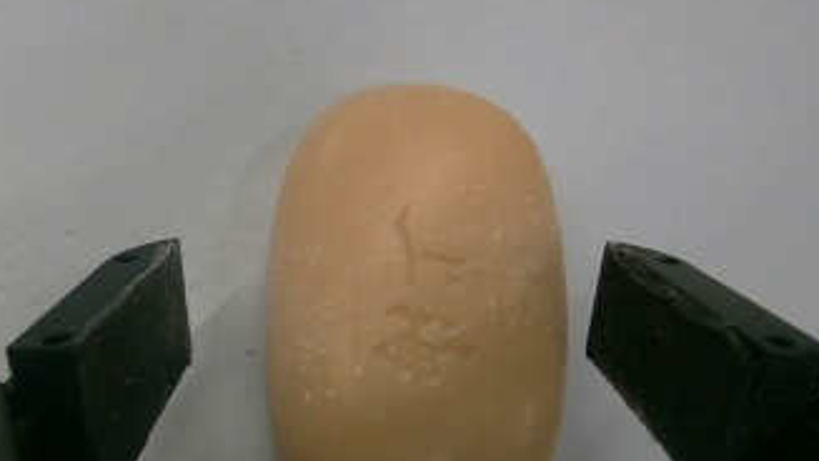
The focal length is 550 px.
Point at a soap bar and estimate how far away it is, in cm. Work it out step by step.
Location: (417, 301)
Endpoints: (269, 319), (564, 319)
Size in pixels = 564 - 269 = 295 px
Actual size ≈ 5.6 cm
Distance = focal length * actual size / size in pixels = 550 * 5.6 / 295 = 10.4 cm
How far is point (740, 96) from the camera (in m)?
0.136
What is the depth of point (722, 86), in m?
0.136
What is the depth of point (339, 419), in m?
0.096
